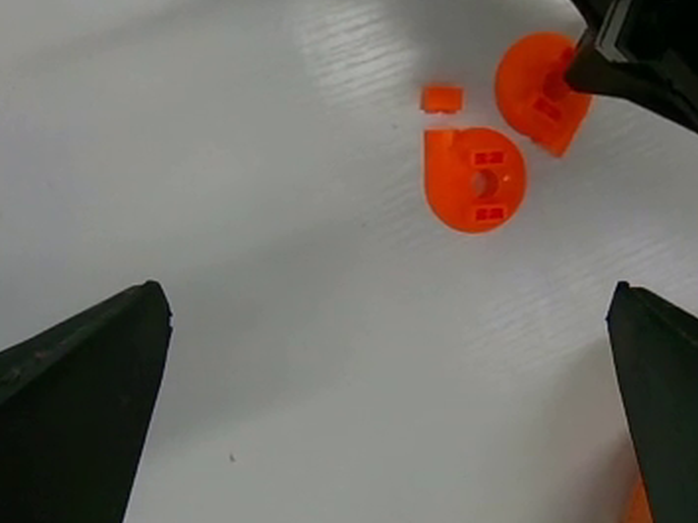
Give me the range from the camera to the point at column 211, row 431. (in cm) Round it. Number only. 35
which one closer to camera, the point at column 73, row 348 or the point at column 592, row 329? point at column 73, row 348
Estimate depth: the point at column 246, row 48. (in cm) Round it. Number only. 32
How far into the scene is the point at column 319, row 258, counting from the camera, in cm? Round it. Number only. 34
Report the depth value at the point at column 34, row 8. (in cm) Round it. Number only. 30
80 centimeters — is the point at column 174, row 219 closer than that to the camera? yes
